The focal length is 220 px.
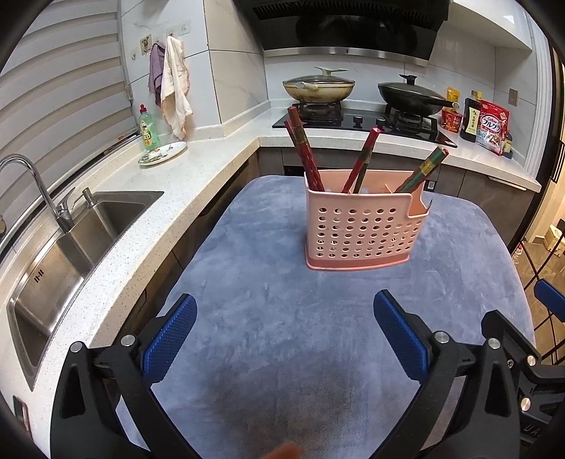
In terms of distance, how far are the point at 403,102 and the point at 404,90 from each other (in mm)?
60

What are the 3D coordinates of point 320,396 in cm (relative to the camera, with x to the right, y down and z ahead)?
(4.3, 19.8, 19.8)

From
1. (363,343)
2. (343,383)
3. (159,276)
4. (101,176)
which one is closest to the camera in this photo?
(343,383)

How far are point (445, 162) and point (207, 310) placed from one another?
82.1 centimetres

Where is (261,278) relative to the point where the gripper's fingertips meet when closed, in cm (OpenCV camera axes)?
(-3.4, 4.3, 20.9)

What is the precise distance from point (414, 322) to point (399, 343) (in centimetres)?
1.2

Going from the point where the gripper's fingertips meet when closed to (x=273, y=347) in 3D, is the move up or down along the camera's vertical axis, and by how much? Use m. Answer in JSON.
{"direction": "down", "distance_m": 0.119}

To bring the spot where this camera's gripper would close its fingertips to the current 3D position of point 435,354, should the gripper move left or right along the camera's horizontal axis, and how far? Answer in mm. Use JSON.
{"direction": "right", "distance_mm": 57}

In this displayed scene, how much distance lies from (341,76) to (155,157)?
3.336ft

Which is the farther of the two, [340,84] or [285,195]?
[340,84]

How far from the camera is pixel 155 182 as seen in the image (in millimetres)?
529

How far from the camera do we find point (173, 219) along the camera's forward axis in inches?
15.05

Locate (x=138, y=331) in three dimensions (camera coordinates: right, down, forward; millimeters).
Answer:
(-251, 178, 286)

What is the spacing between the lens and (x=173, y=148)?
71.5 cm

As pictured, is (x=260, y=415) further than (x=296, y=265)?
No

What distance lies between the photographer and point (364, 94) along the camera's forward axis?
983 millimetres

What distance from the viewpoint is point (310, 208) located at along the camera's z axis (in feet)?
0.903

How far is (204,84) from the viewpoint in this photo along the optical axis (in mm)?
621

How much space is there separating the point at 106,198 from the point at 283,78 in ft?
3.560

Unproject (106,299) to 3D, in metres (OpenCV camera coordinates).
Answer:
(-0.278, 0.111, 0.242)

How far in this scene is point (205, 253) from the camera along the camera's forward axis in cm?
38.6

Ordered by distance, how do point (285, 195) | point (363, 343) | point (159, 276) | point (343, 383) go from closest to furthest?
point (343, 383) < point (363, 343) < point (159, 276) < point (285, 195)

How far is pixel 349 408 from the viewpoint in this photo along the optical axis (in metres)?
0.181

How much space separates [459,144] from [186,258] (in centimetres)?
108.5

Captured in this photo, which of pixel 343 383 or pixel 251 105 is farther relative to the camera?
pixel 251 105

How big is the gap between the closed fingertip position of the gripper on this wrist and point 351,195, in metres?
0.158

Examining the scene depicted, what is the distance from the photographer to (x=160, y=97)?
1.968 feet
